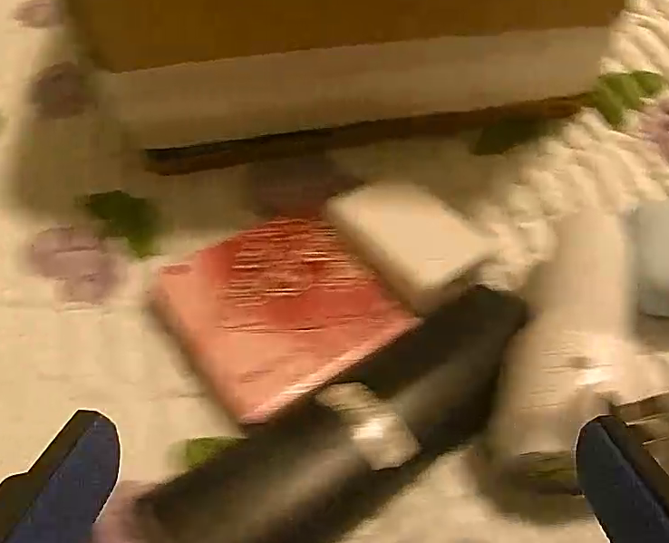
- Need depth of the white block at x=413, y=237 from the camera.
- 199 millimetres
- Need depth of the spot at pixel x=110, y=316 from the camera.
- 183 millimetres
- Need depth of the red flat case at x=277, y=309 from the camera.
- 183 millimetres
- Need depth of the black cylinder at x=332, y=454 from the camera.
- 143 millimetres
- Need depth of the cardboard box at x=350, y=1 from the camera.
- 172 millimetres
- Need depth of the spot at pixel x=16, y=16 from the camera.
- 293 millimetres
